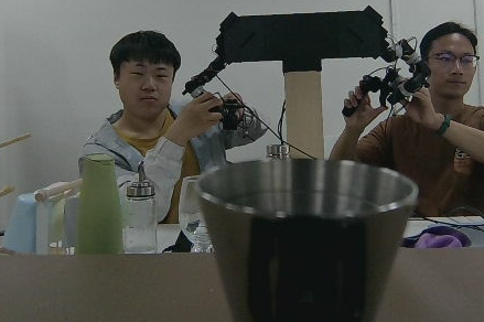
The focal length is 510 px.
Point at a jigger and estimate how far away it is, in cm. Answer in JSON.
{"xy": [308, 232], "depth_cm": 22.1}
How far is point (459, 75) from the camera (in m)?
1.639
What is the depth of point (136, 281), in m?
0.590
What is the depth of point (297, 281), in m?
0.224
